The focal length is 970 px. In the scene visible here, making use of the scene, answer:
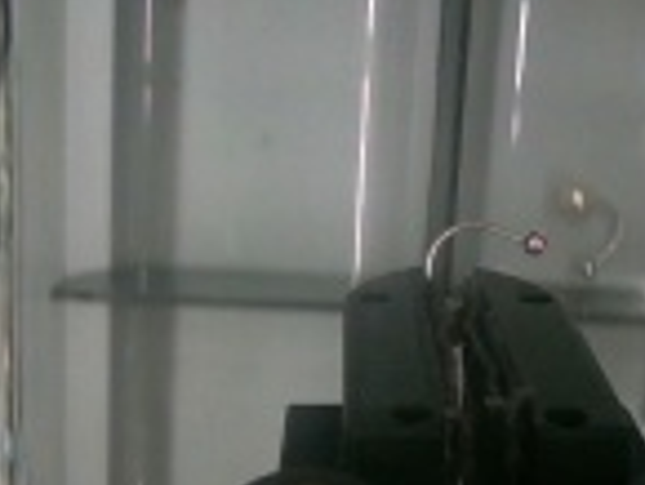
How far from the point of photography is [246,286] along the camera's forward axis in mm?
170

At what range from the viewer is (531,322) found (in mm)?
95

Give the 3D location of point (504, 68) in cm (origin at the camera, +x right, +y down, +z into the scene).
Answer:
(3.1, -2.9, 16.6)

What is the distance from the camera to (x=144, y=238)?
0.554ft

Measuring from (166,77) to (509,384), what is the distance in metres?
0.100

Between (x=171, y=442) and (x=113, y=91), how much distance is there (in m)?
0.062

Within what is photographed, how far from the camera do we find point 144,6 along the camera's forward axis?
0.164 m

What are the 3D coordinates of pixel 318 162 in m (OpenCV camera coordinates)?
(-0.001, -0.013, 0.168)

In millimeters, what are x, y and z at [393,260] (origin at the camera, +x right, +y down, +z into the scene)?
(13, 3, 170)

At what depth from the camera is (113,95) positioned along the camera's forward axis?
16.6 cm

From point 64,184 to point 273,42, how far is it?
0.141ft

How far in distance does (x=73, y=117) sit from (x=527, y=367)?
0.106 metres

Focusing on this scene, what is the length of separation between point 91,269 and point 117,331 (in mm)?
12

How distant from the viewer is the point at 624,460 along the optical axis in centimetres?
7.5

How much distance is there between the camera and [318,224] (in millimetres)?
169

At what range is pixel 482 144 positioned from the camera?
16.8 centimetres

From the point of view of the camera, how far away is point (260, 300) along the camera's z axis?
170 mm

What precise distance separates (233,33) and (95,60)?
23 mm
